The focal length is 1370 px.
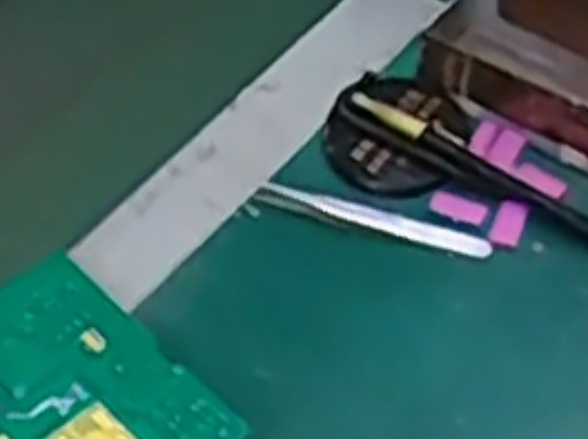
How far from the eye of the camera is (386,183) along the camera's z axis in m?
0.641

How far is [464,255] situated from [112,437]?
0.603 feet

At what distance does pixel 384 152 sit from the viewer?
2.117ft

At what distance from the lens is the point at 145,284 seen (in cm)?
63.3

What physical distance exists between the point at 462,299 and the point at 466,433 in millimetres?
67

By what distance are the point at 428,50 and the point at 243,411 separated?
0.203 metres

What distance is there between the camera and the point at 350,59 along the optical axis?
0.709 metres

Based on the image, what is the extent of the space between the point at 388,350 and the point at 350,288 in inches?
1.46

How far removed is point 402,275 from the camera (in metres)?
0.620

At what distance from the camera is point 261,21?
0.740m

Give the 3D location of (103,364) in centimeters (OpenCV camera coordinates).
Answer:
(-7.9, 6.0, 56.3)

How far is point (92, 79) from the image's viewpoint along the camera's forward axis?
2.453 feet

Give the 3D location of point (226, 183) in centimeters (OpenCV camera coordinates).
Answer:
(-3.2, -1.7, 65.1)

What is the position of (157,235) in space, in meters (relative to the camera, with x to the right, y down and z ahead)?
(-0.065, 0.007, 0.642)

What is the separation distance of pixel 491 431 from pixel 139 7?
0.315m

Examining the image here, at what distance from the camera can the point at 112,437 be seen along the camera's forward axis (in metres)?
0.539

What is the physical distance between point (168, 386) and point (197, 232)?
10.5 cm

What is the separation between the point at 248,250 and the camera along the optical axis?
622mm

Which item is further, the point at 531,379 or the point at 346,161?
the point at 346,161

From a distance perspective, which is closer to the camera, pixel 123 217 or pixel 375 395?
pixel 375 395
